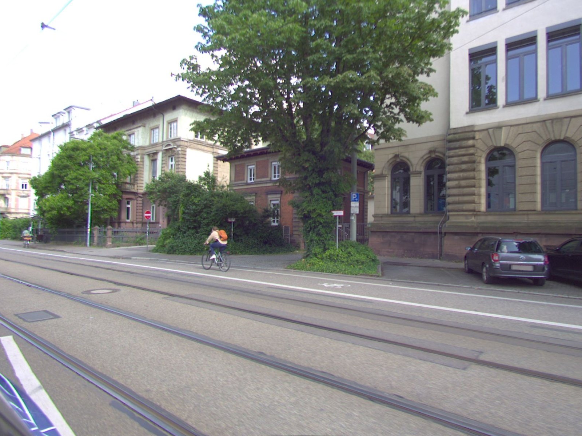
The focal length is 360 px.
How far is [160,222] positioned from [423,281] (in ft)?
92.4

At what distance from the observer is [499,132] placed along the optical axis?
16220 millimetres

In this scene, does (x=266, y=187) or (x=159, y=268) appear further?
(x=266, y=187)

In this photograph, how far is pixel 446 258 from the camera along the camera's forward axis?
17369 millimetres

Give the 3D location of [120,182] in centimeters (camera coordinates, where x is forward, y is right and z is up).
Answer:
(3317, -1516, 305)

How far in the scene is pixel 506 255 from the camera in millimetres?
10516

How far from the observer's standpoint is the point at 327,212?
15.2m

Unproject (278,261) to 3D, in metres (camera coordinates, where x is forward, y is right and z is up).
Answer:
(19.33, -0.65, -2.22)

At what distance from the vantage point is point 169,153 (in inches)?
1358

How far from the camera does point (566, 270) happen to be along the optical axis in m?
11.0

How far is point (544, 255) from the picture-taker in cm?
1016

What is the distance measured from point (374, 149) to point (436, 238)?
6.27 meters

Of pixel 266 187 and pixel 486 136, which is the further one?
pixel 266 187

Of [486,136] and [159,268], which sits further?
[486,136]

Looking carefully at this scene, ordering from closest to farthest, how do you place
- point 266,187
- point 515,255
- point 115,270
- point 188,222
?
point 515,255 < point 115,270 < point 188,222 < point 266,187

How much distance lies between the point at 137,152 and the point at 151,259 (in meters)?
20.8

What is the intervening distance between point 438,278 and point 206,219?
14424mm

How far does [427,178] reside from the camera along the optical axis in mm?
19832

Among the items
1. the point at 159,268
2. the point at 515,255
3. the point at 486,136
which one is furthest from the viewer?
the point at 486,136

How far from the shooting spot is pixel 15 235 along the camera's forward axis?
44.5 meters

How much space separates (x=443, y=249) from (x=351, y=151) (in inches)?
294

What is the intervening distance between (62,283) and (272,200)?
17.7 meters

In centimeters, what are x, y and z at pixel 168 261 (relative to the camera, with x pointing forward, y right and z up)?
(1925, -635, -220)
